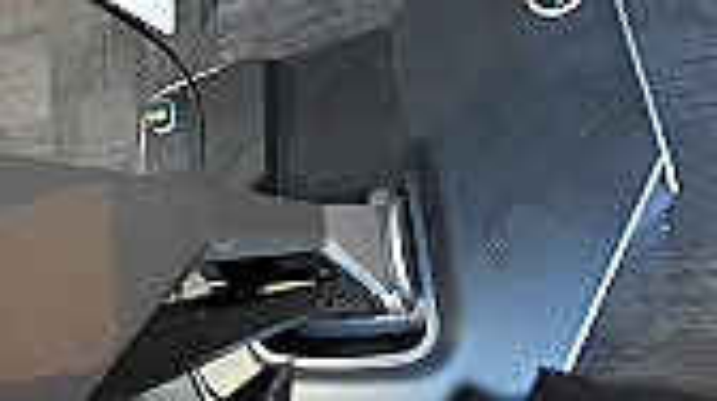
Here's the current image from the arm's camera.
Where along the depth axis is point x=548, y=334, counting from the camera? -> about 0.343m
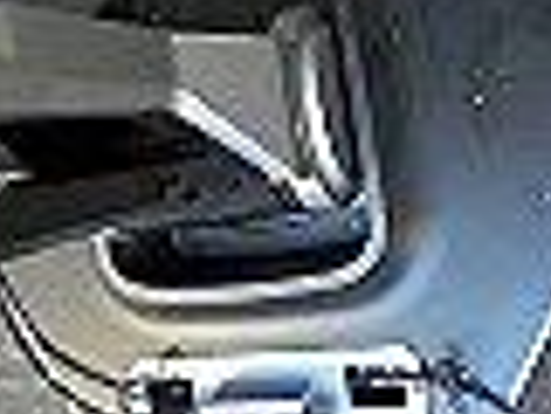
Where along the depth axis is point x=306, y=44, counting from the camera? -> about 0.332m
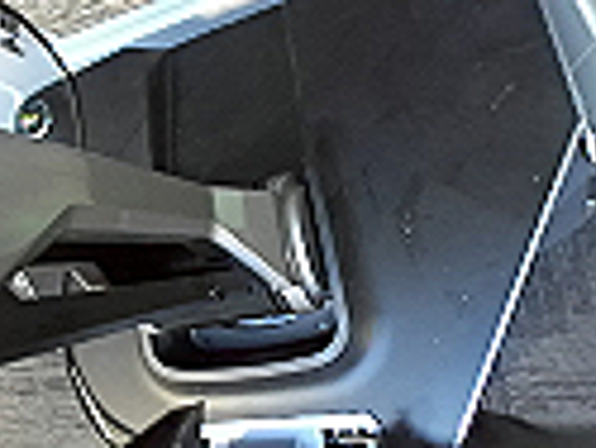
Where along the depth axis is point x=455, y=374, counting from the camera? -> about 0.361m
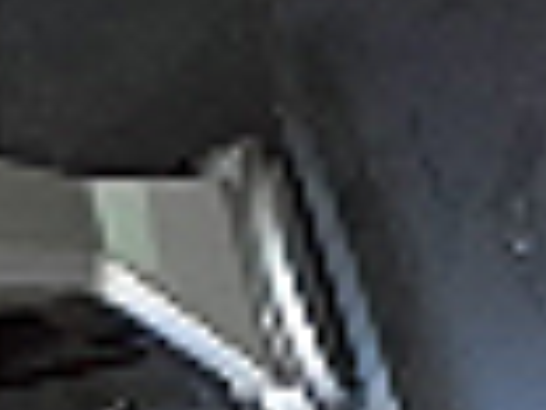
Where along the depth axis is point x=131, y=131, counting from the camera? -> about 0.483m
